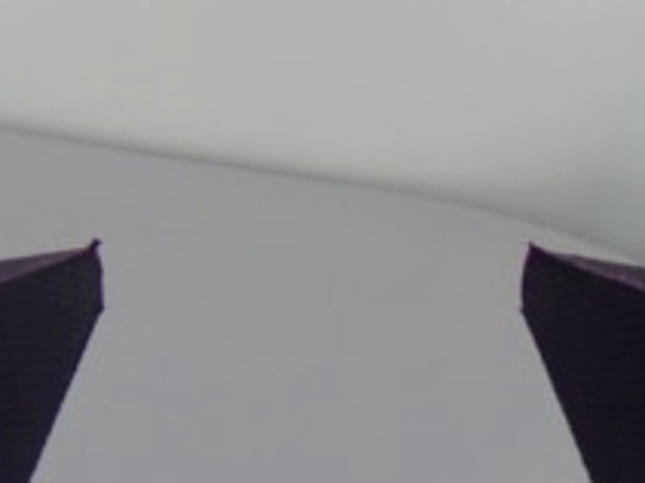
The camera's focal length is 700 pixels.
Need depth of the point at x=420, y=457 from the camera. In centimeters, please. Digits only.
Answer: 43.1
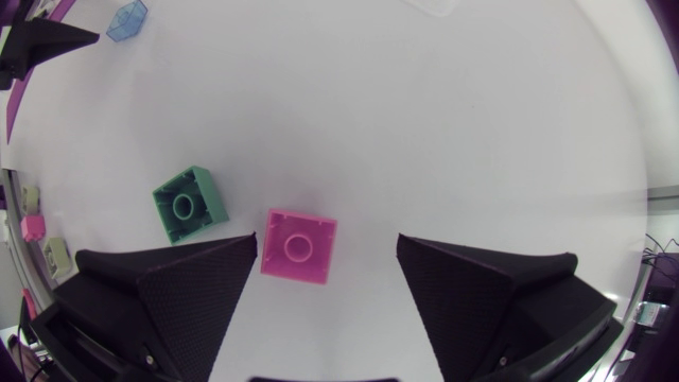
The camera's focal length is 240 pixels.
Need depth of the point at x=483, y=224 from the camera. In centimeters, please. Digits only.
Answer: 13.1
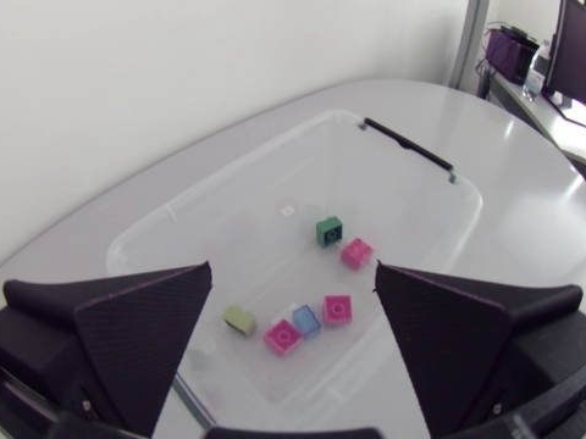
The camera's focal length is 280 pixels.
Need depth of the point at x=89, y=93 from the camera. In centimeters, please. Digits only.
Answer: 33.5
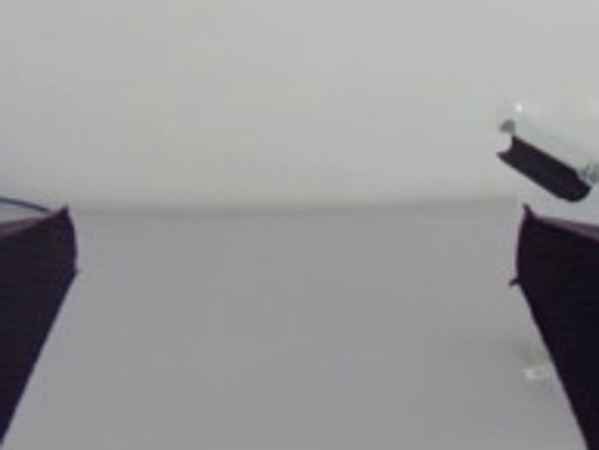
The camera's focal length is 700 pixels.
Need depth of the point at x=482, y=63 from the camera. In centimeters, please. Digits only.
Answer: 76.8
